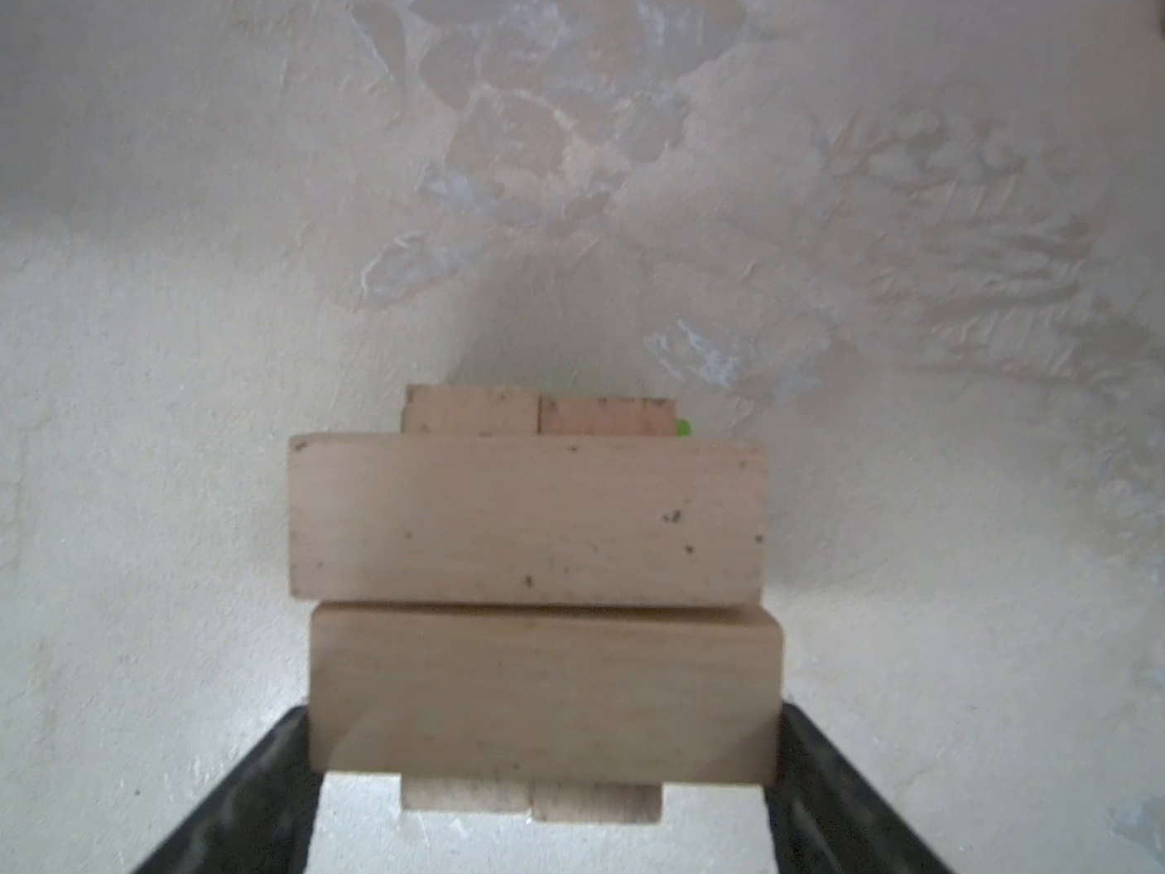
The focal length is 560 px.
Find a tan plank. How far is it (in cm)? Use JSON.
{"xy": [513, 519], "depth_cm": 8.7}
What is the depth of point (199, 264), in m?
0.14
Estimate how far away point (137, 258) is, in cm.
14.4
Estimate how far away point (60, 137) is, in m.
0.14
